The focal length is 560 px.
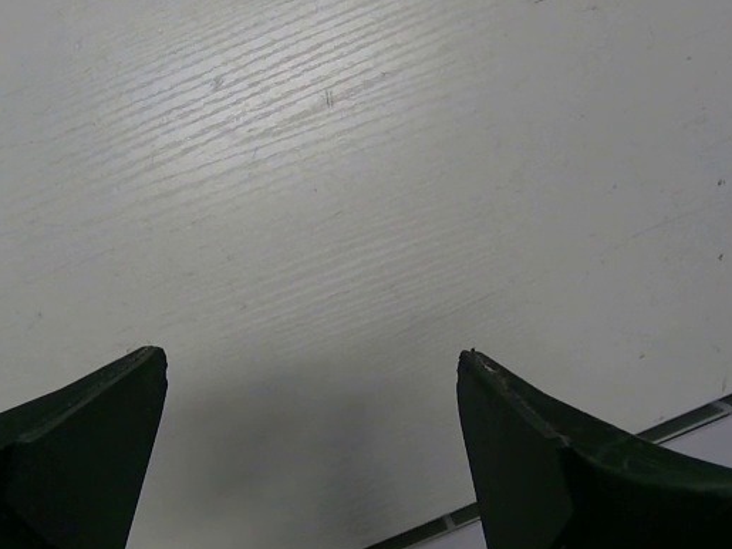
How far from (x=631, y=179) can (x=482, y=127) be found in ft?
0.25

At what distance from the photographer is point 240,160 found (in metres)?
0.24

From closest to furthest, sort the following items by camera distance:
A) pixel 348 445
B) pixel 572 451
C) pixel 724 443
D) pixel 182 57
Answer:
pixel 572 451 → pixel 182 57 → pixel 348 445 → pixel 724 443

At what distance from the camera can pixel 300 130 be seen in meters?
0.25

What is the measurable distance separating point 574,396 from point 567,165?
110mm

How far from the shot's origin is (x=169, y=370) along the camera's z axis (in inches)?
9.75

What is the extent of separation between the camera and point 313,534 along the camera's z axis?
0.866 feet

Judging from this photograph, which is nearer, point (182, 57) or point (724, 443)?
point (182, 57)

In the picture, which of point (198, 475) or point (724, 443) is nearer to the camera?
point (198, 475)

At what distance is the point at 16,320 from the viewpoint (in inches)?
9.32

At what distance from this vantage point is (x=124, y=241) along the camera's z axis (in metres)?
0.24

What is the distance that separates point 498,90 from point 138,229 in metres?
0.17

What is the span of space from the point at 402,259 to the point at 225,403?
10.5 centimetres

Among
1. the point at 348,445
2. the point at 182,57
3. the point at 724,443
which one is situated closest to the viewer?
the point at 182,57

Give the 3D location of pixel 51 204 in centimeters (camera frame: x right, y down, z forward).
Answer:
(-13.7, -3.1, 23.5)

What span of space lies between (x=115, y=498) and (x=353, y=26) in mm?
210

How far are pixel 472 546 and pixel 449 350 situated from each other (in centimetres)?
9.9

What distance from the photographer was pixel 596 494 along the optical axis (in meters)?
0.07

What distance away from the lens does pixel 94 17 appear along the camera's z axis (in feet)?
0.76

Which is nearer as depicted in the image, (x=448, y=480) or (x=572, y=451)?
(x=572, y=451)

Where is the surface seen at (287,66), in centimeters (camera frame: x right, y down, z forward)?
(-3.4, -9.0, 24.4)

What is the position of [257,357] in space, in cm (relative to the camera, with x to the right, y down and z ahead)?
(-5.0, 3.8, 25.3)

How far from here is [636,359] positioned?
277mm
